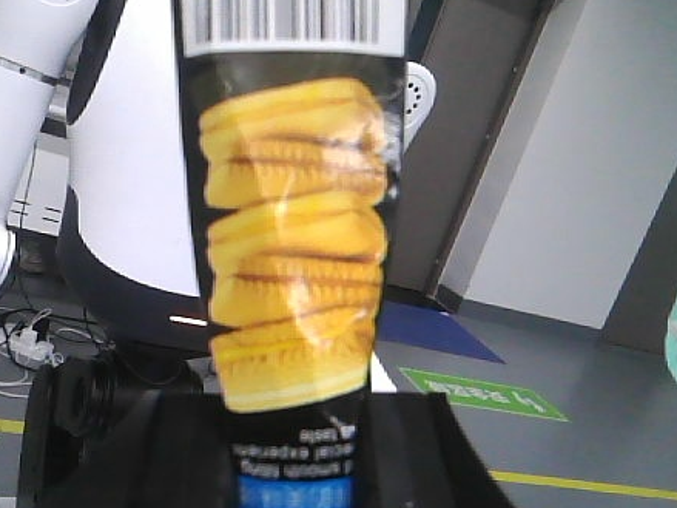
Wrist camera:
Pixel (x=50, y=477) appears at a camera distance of 979mm.
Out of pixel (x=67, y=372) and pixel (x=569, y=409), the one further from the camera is pixel (x=569, y=409).
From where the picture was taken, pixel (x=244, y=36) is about 84mm away.
